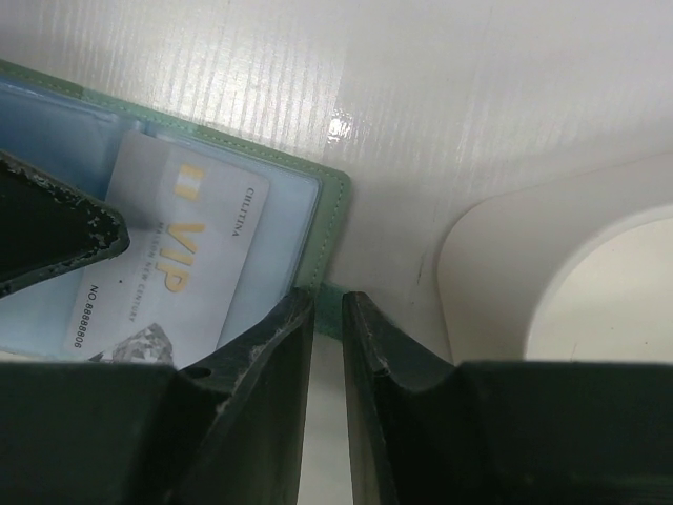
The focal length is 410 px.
Input: Point (388, 289) to point (180, 215), how far (centimeters)? Return JSON.
Output: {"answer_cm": 8.7}
Input: If you measured straight from point (485, 257) to point (272, 386) with a ruler, what would you get (centimeters)? Return JSON.
Output: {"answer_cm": 8.2}
Input: Need depth of point (333, 52) from the camera. [centimeters] Return JSON.
Output: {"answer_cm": 14.9}
Input: Give the depth of point (272, 386) relative to the camera. [centimeters] Return JSON.
Output: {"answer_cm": 6.3}
Input: does point (180, 215) sit closer to the lens than point (388, 289) does
Return JSON.
Output: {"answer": true}
Input: what depth is point (485, 257) at
[centimeters] Return JSON.
Output: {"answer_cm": 12.1}
Input: What's the depth to point (619, 317) (centimeters)? Return JSON.
Output: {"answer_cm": 18.7}
